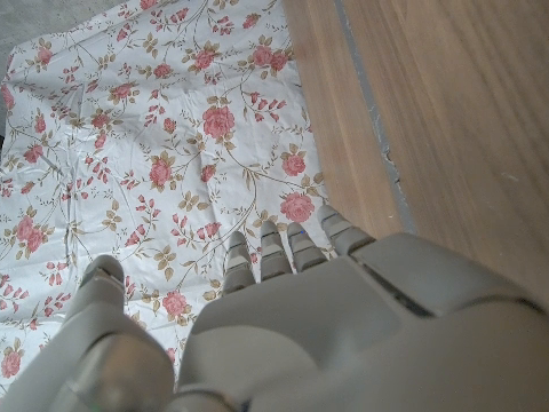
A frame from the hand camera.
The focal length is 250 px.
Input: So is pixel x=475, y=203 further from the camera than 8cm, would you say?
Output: Yes.
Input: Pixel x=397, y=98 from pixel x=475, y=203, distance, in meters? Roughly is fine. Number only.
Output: 0.10
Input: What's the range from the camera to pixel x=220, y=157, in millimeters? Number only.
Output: 586
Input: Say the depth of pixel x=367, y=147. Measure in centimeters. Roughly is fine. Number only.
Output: 30
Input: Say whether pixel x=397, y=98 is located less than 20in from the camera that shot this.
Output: Yes.
